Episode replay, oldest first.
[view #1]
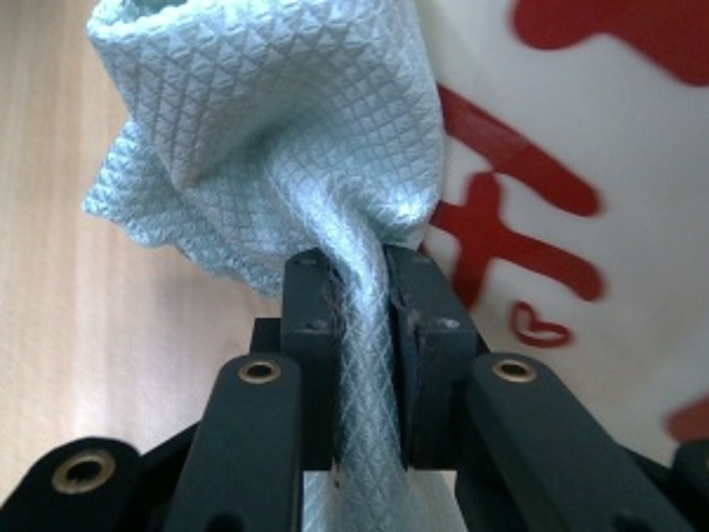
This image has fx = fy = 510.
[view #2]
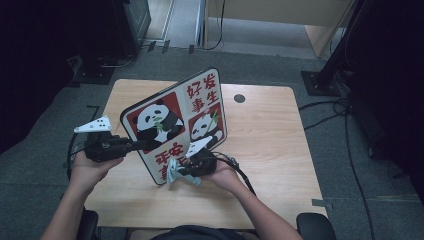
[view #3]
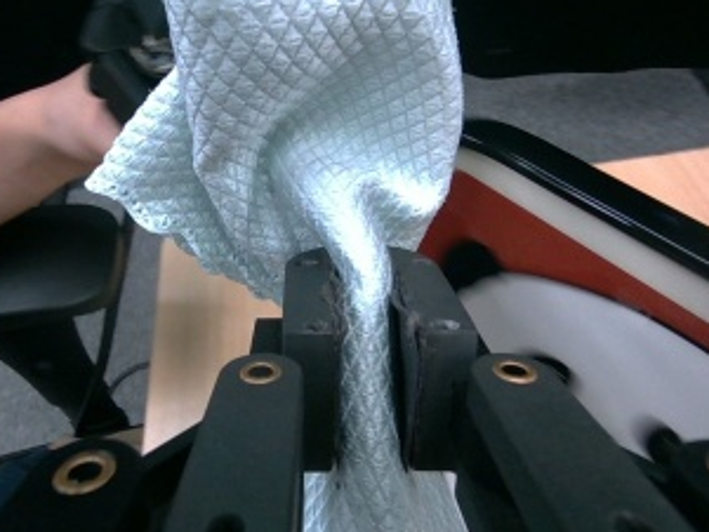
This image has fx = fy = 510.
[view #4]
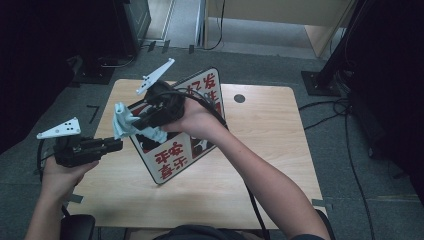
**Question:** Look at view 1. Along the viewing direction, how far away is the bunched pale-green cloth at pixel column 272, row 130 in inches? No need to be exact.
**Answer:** Looking through the camera, the bunched pale-green cloth at pixel column 272, row 130 is about 3 inches away.

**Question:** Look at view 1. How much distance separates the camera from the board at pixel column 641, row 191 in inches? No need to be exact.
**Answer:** Seen from the camera, the board at pixel column 641, row 191 lies at a depth of 3 inches.

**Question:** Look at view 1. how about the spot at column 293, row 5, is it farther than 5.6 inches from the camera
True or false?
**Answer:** False.

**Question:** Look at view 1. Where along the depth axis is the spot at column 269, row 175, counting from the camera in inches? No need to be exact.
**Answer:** Along the camera's viewing axis, the spot at column 269, row 175 is 4 inches out.

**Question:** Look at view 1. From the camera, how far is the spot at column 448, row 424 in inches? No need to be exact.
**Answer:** Measured from the camera, the spot at column 448, row 424 is 3 inches away.

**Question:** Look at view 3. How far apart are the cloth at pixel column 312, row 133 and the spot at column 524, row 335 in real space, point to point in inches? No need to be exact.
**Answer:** Measured point to point, the cloth at pixel column 312, row 133 and the spot at column 524, row 335 are 3 inches apart.

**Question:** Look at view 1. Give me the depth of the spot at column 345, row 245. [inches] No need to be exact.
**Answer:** The depth of the spot at column 345, row 245 is 4 inches.

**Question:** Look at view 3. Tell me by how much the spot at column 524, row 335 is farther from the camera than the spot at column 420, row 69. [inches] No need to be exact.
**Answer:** Relative to the camera, the spot at column 524, row 335 is deeper than the spot at column 420, row 69 by 2 inches.

